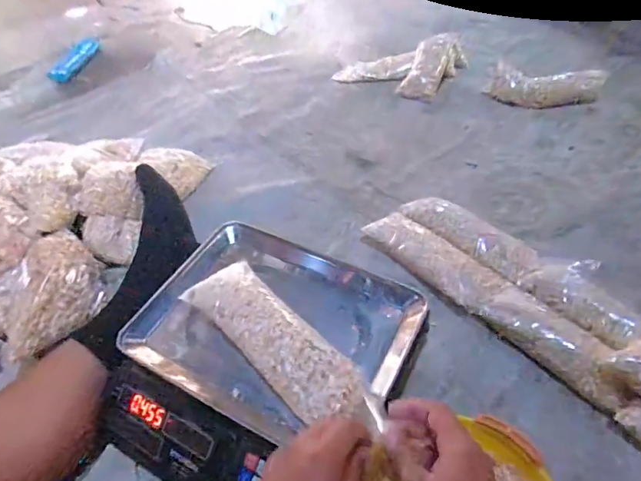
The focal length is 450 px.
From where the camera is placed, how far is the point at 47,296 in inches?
26.07

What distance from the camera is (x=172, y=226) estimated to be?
2.490 feet

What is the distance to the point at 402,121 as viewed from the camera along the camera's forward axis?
1023 mm

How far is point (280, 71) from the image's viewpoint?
1.20m

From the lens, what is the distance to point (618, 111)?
99.0 cm

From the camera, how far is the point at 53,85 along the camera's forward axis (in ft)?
4.01

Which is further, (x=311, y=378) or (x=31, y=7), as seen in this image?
(x=31, y=7)

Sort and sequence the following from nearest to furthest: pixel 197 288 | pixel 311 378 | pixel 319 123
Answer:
pixel 311 378 → pixel 197 288 → pixel 319 123

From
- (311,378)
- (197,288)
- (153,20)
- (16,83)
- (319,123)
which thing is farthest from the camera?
(153,20)

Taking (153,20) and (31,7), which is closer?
(153,20)

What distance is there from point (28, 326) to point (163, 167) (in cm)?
37.5

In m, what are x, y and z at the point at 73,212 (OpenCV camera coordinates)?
(-0.413, -0.047, 0.779)

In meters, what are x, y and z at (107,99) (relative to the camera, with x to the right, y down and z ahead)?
(-0.545, -0.361, 1.186)

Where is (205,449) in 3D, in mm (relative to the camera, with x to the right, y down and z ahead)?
(-134, 243, 534)

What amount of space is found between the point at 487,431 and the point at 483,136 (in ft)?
2.18

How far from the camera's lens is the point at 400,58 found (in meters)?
1.15

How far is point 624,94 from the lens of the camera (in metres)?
1.03

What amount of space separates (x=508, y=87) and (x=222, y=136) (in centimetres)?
66.5

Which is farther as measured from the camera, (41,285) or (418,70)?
(418,70)

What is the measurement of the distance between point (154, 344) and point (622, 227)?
0.77 meters

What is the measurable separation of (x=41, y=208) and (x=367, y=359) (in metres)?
0.58

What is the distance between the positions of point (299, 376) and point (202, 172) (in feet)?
1.86

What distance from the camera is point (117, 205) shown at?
778 mm
